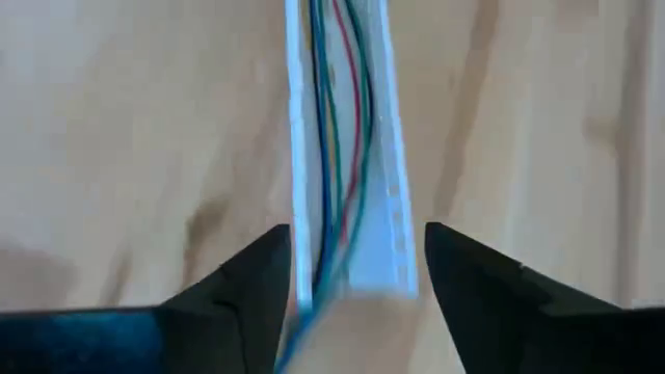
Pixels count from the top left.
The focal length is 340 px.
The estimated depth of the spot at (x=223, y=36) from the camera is 21 centimetres.
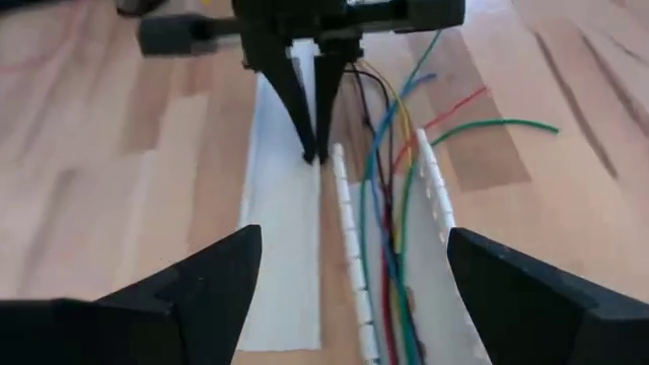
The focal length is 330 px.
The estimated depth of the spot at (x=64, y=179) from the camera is 26 centimetres.
